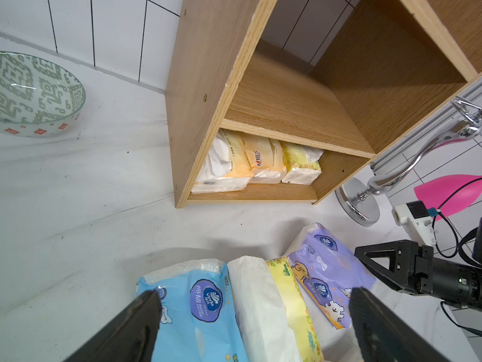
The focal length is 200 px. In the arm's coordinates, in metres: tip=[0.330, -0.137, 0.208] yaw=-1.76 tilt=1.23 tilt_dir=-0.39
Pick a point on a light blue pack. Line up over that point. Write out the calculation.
Light blue pack: pixel (198, 335)
Spot straight below the gripper: (174, 332)
Error right in the image ~ 0.023 m
Error up in the image ~ -0.001 m
Image right, in the arm's axes = (cos(yaw), sin(yaw)) = (cos(-1.76), sin(-1.76)) = (-0.188, -0.982)
Image up, in the arm's axes = (-sin(yaw), cos(yaw)) = (0.982, -0.188)
Move = error right * image right + error up * image up = 0.023 * (-0.188, -0.982) + (-0.001) * (0.982, -0.188) = (-0.005, -0.022) m
New position = tip + move = (0.330, -0.137) + (-0.005, -0.022) = (0.325, -0.159) m
Distance to move = sqrt((-0.005)**2 + (-0.022)**2) = 0.023 m
Lined up before moving (within 0.02 m)? 0.023 >= 0.02, so no
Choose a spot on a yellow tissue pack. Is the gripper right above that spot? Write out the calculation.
Yellow tissue pack: pixel (300, 325)
Spot straight below the gripper: (174, 332)
Error right in the image ~ 0.145 m
Error up in the image ~ 0.014 m
Image right, in the arm's axes = (cos(yaw), sin(yaw)) = (cos(-1.76), sin(-1.76)) = (-0.188, -0.982)
Image up, in the arm's axes = (-sin(yaw), cos(yaw)) = (0.982, -0.188)
Move = error right * image right + error up * image up = 0.145 * (-0.188, -0.982) + 0.014 * (0.982, -0.188) = (-0.014, -0.145) m
New position = tip + move = (0.330, -0.137) + (-0.014, -0.145) = (0.316, -0.282) m
Distance to move = sqrt((-0.014)**2 + (-0.145)**2) = 0.146 m
Lined up (within 0.02 m)? 0.146 >= 0.02, so no
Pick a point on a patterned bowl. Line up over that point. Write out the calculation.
Patterned bowl: pixel (15, 92)
Spot straight below the gripper: (174, 332)
Error right in the image ~ -0.257 m
Error up in the image ~ 0.237 m
Image right, in the arm's axes = (cos(yaw), sin(yaw)) = (cos(-1.76), sin(-1.76)) = (-0.188, -0.982)
Image up, in the arm's axes = (-sin(yaw), cos(yaw)) = (0.982, -0.188)
Move = error right * image right + error up * image up = -0.257 * (-0.188, -0.982) + 0.237 * (0.982, -0.188) = (0.281, 0.208) m
New position = tip + move = (0.330, -0.137) + (0.281, 0.208) = (0.611, 0.071) m
Distance to move = sqrt(0.281**2 + 0.208**2) = 0.350 m
Lined up before moving (within 0.02 m)? 0.350 >= 0.02, so no
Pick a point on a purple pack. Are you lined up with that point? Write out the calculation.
Purple pack: pixel (328, 270)
Spot straight below the gripper: (174, 332)
Error right in the image ~ 0.205 m
Error up in the image ~ 0.080 m
Image right, in the arm's axes = (cos(yaw), sin(yaw)) = (cos(-1.76), sin(-1.76)) = (-0.188, -0.982)
Image up, in the arm's axes = (-sin(yaw), cos(yaw)) = (0.982, -0.188)
Move = error right * image right + error up * image up = 0.205 * (-0.188, -0.982) + 0.080 * (0.982, -0.188) = (0.040, -0.216) m
New position = tip + move = (0.330, -0.137) + (0.040, -0.216) = (0.370, -0.353) m
Distance to move = sqrt(0.040**2 + (-0.216)**2) = 0.220 m
Lined up (within 0.02 m)? 0.220 >= 0.02, so no
